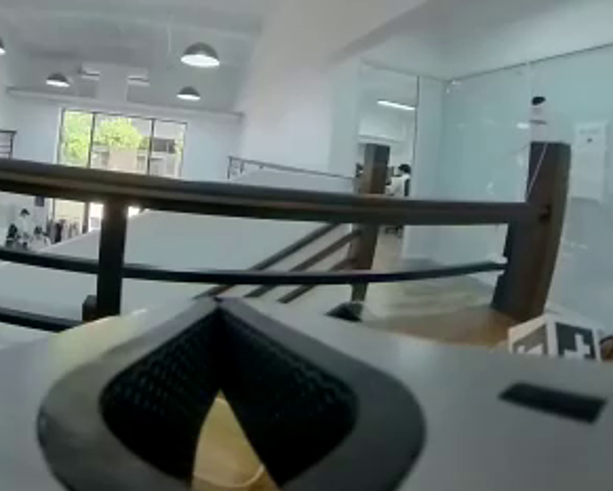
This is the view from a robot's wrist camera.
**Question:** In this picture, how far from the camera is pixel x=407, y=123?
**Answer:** 439cm.

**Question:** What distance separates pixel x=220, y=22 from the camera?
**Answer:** 421cm.

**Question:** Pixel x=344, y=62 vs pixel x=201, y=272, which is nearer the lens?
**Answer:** Pixel x=201, y=272.

